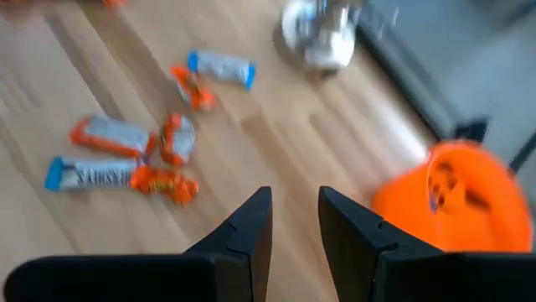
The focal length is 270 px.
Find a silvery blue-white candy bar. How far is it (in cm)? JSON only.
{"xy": [229, 67], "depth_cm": 37.7}
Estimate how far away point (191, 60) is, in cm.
36.5
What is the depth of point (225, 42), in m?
0.41
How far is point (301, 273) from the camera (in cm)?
33.2
